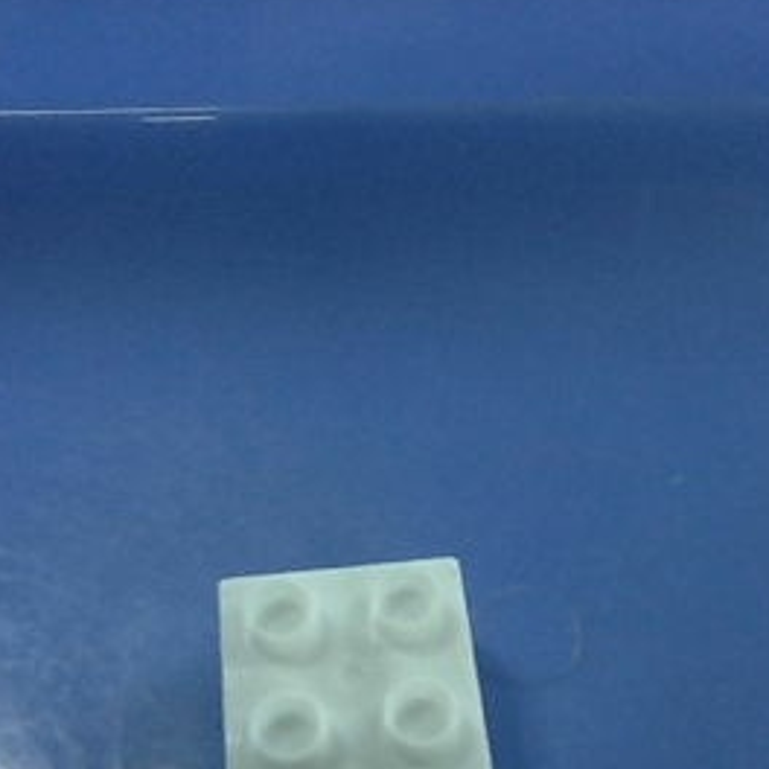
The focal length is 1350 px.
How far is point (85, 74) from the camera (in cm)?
25.1
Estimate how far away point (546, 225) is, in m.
0.25
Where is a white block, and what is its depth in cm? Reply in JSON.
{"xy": [356, 747], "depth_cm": 16.7}
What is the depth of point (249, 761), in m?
0.17
